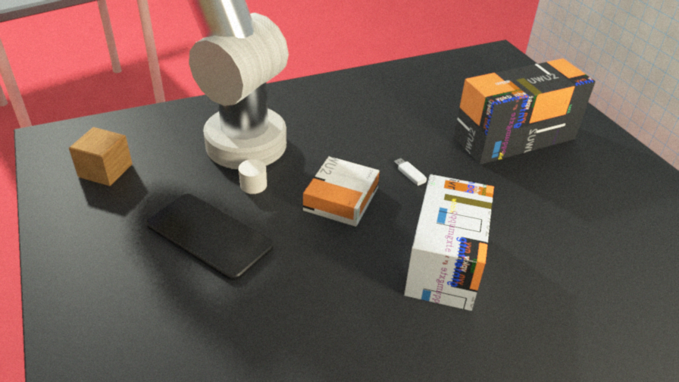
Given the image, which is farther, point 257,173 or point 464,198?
point 257,173

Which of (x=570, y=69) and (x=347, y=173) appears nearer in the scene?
(x=347, y=173)

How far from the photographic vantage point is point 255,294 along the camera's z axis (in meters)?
0.636

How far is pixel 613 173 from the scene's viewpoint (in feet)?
2.673

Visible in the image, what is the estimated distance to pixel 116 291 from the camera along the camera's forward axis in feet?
2.075

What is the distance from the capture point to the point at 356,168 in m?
0.755

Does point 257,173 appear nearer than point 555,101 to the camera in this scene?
Yes

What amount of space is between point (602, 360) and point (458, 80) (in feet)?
1.727

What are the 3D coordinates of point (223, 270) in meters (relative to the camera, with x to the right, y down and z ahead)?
(-0.124, 0.085, 0.649)

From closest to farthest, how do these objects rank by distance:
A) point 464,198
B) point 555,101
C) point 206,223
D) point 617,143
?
point 464,198, point 206,223, point 555,101, point 617,143

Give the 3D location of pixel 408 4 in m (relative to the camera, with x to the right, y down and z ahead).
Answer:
(0.303, -0.817, 2.654)

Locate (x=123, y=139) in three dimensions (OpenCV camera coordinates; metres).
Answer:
(-0.270, -0.064, 0.758)

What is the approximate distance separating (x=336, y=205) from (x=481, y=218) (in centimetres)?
17.1

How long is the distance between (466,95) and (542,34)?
0.392 meters

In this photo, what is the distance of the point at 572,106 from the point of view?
32.34 inches

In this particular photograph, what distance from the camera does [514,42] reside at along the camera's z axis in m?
2.412

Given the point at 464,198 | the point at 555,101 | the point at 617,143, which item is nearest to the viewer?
the point at 464,198

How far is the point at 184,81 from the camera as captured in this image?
6.892 ft

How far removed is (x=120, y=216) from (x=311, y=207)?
0.737ft

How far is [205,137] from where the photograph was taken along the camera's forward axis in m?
0.789

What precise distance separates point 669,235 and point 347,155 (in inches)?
16.09

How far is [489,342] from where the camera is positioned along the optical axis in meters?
0.601

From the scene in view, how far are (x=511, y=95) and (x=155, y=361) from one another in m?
0.522
